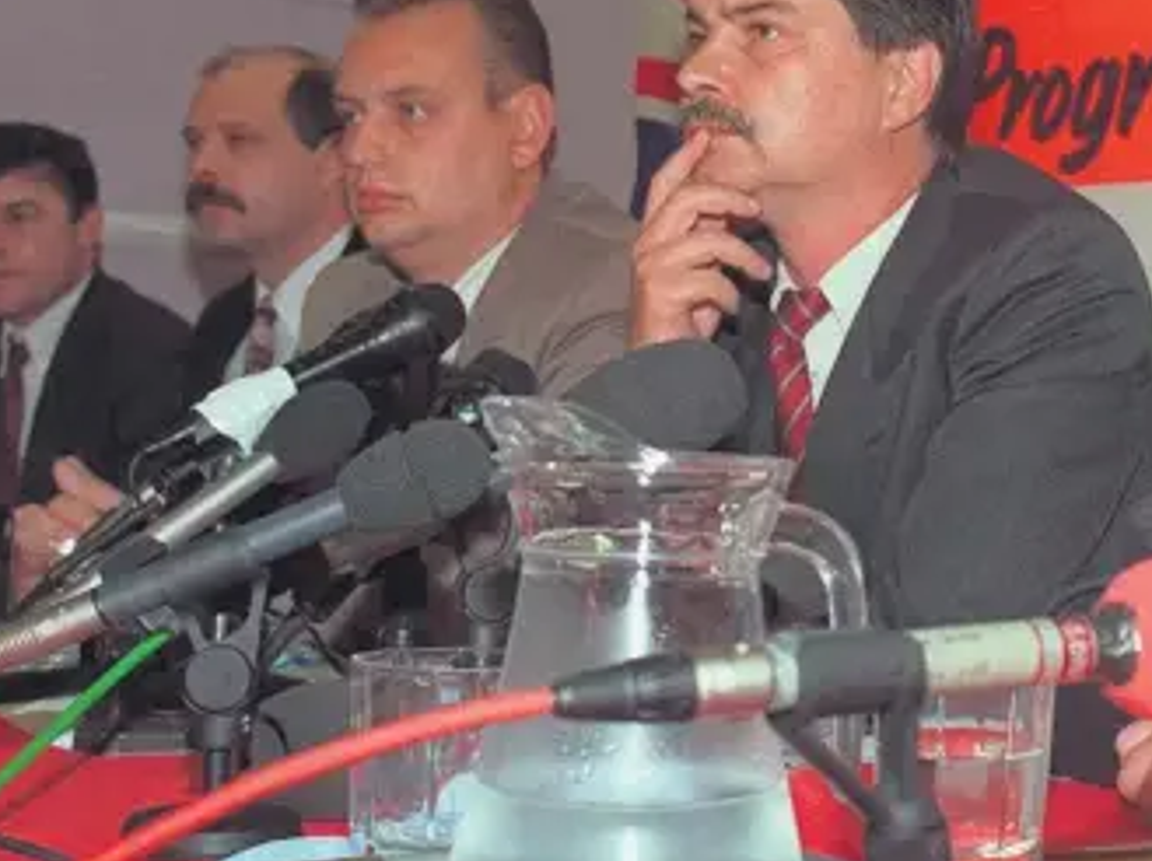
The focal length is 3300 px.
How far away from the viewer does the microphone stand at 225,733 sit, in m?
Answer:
approx. 1.67 metres
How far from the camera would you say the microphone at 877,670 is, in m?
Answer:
approx. 1.18 metres
